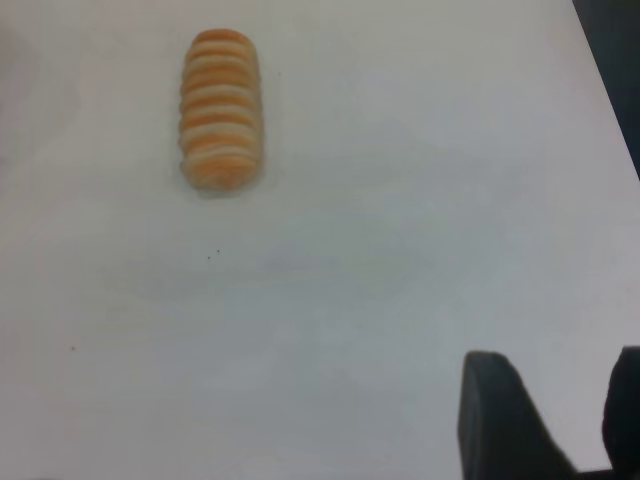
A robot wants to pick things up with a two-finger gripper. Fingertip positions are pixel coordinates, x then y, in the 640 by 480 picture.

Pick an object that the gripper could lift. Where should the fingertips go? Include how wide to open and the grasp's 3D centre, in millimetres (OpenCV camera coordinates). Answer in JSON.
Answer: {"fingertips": [[168, 117], [273, 113]], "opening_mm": 85, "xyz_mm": [-76, -106, 500]}

